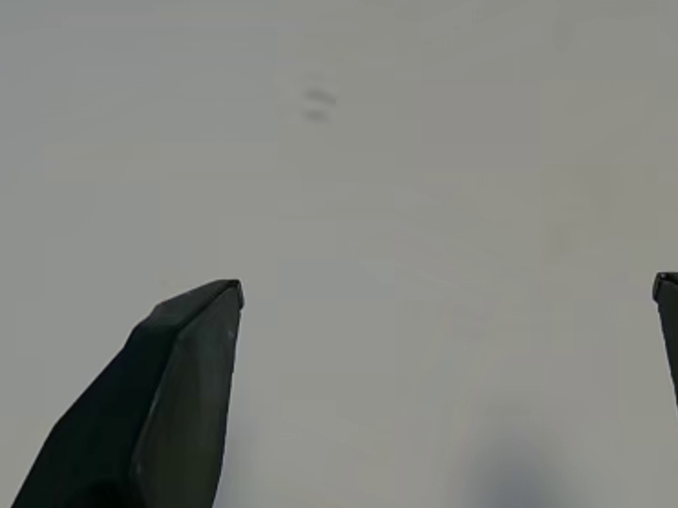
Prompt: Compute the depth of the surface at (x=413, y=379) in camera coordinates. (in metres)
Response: ~0.194 metres

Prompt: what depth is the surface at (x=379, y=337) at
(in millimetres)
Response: ~205 millimetres

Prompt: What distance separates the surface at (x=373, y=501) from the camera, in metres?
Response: ~0.167 metres

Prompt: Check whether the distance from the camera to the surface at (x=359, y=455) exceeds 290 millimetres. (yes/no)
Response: no

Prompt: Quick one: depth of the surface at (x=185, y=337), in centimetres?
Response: ~10.1 centimetres

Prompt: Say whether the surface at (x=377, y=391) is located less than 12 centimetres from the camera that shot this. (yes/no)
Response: no

